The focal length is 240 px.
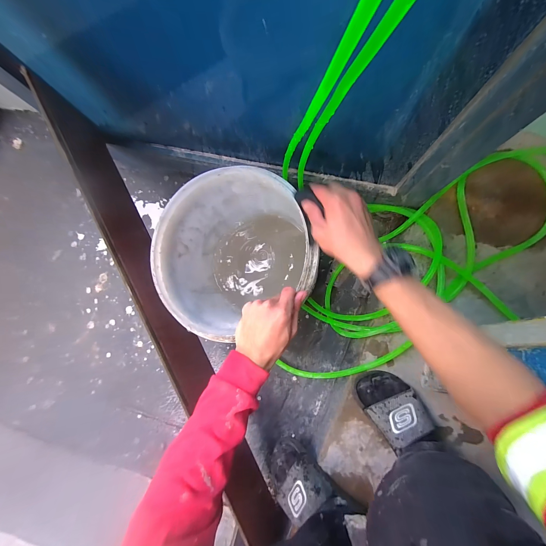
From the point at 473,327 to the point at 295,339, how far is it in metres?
0.444

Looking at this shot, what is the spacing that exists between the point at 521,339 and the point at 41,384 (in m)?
1.179

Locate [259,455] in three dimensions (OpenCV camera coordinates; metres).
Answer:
(-0.036, 0.478, 0.638)

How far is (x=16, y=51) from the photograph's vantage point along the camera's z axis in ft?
1.386

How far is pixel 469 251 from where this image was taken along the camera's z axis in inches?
19.95

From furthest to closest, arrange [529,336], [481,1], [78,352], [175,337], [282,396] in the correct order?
[78,352], [282,396], [175,337], [529,336], [481,1]

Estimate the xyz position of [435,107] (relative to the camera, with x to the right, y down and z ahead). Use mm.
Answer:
(212, -217, 319)

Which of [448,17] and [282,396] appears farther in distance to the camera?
[282,396]

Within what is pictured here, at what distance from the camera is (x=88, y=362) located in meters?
0.736

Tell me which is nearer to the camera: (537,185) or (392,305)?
(392,305)

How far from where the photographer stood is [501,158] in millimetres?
527

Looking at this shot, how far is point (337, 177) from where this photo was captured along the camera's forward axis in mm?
553

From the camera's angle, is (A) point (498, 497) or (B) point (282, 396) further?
(B) point (282, 396)

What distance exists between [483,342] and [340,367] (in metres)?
0.405

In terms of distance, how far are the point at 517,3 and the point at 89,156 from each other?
25.53 inches

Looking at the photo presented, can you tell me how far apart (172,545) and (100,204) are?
500 mm

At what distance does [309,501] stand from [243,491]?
0.427 ft

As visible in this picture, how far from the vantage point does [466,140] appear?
33.3 centimetres

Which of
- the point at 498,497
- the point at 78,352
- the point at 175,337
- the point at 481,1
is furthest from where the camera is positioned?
the point at 78,352

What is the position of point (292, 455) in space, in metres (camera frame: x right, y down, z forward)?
(0.041, 0.384, 0.512)

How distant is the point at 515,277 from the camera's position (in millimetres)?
511

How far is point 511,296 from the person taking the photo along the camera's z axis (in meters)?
0.506

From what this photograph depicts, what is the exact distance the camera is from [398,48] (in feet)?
0.881
